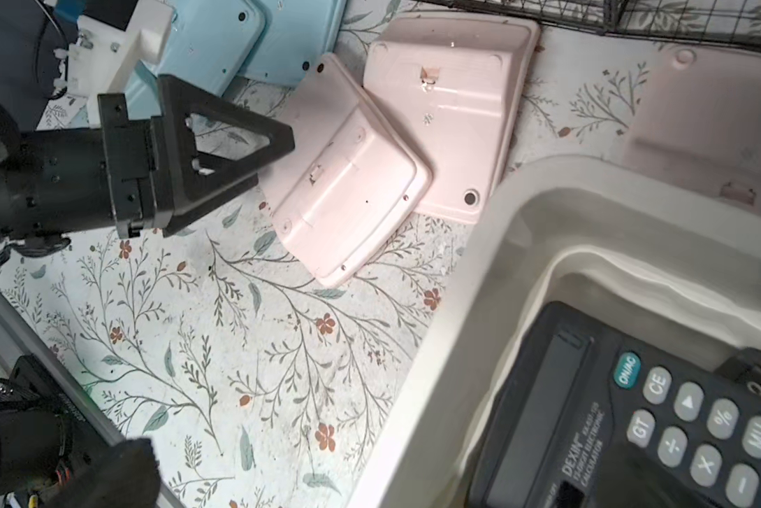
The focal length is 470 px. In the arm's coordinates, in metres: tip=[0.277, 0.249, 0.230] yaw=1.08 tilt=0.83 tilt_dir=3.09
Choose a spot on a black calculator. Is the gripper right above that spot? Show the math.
Black calculator: at (747, 440)
Spot straight below the gripper: (519, 385)
Offset right in the picture ≈ 0.098 m
Offset up in the picture ≈ -0.019 m
Picture right, in the arm's axes = (cos(yaw), sin(yaw)) = (cos(1.08), sin(1.08)) = (0.471, 0.882)
Picture up, in the arm's axes = (-sin(yaw), cos(yaw)) = (-0.882, 0.471)
Move = offset right * picture right + offset up * picture up = 0.098 * (0.471, 0.882) + (-0.019) * (-0.882, 0.471) = (0.063, 0.077) m
Target = tip + move = (0.277, 0.249) + (0.063, 0.077) = (0.340, 0.326) m
Distance to move = sqrt(0.063^2 + 0.077^2) = 0.099 m
Lined up (within 0.02 m)? 0.099 >= 0.02, so no
